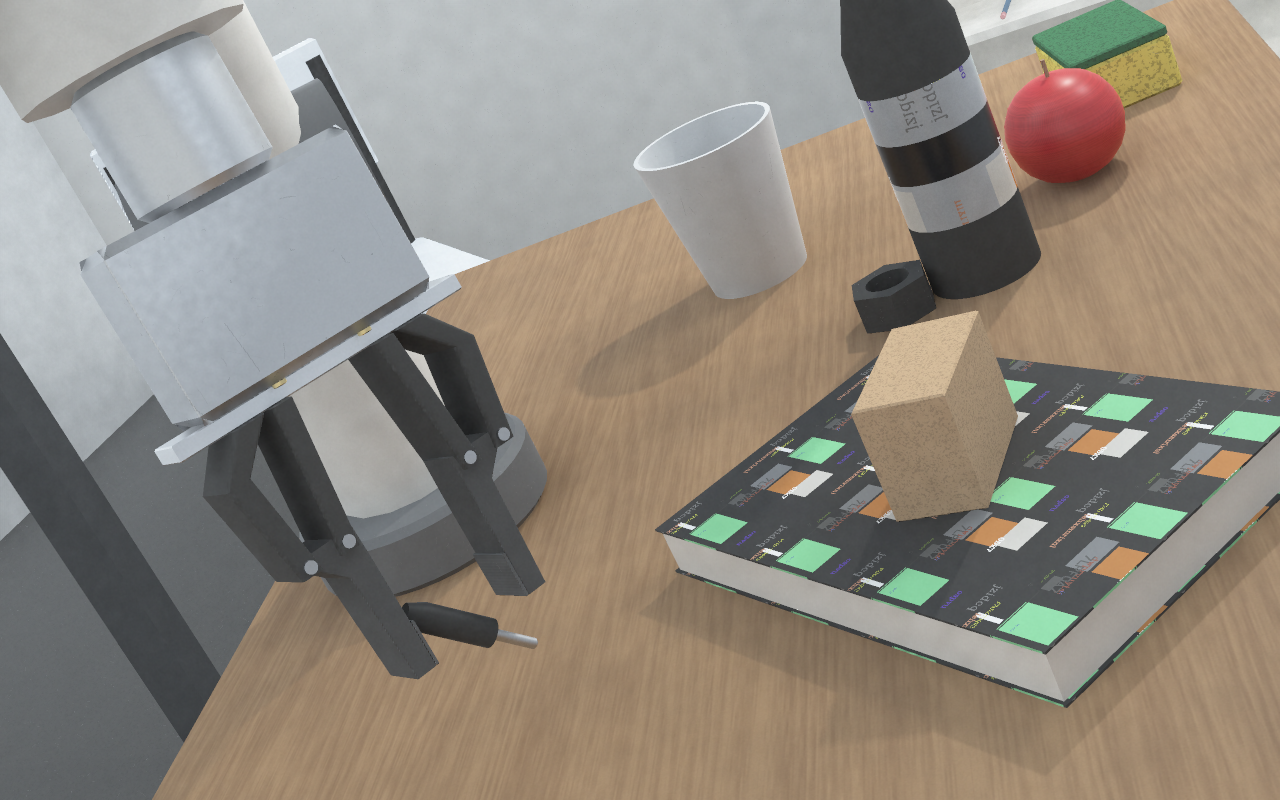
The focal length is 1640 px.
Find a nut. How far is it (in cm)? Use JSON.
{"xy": [893, 296], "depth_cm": 84.6}
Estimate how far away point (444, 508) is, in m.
0.812
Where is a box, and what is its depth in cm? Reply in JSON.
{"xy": [936, 417], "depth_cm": 60.8}
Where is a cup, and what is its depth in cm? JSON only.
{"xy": [728, 198], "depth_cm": 95.3}
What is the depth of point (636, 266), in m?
1.126
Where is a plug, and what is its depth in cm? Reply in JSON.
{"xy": [462, 626], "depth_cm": 55.1}
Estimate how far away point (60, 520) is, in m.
2.282
